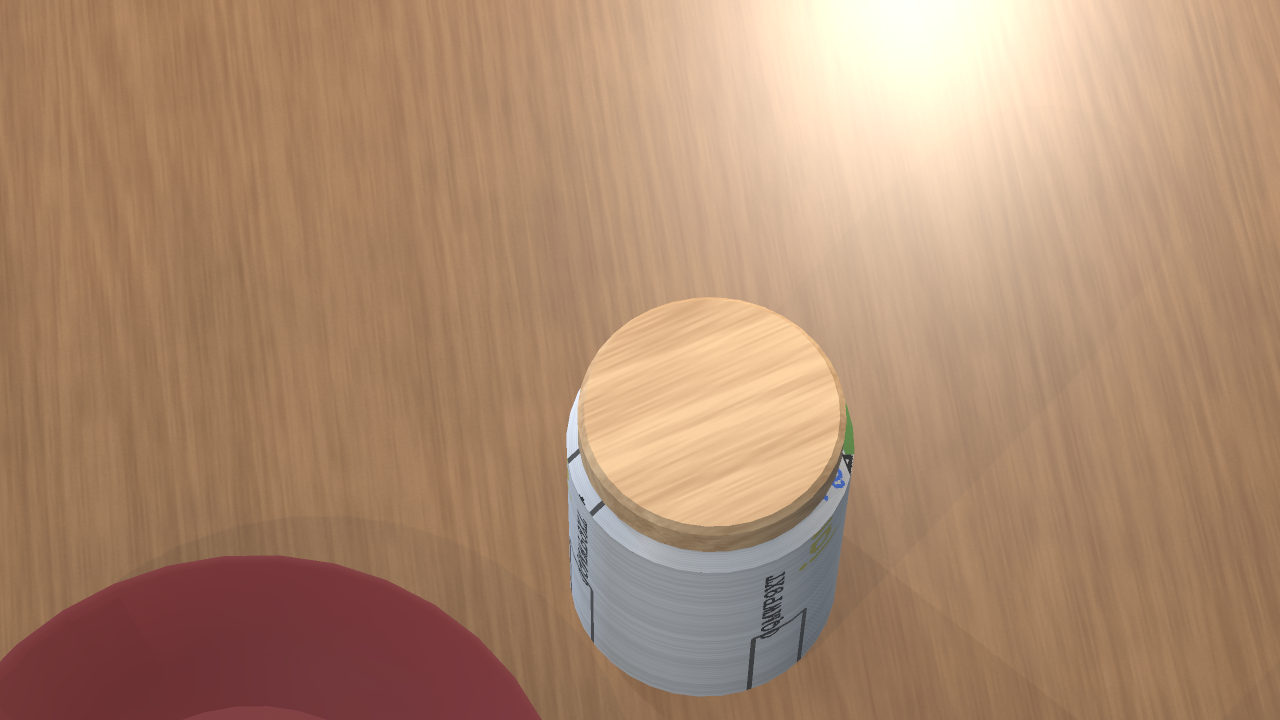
Q1. Please report the distance between the lens and the jar seen at [707, 495]. In inches, please. No need to be exact. Say it as you would aloud.
A1. Thirty-eight inches

Q2. Judging from the image, how far is the point at [608, 331] from the jar seen at [707, 495] in inches? No need to be exact. Say it as you would aloud.
A2. Seven inches

Q3. distance the point at [679, 533] and the point at [1150, 123]
In inches, please. No need to be exact. Say it as you would aloud.
A3. Twelve inches

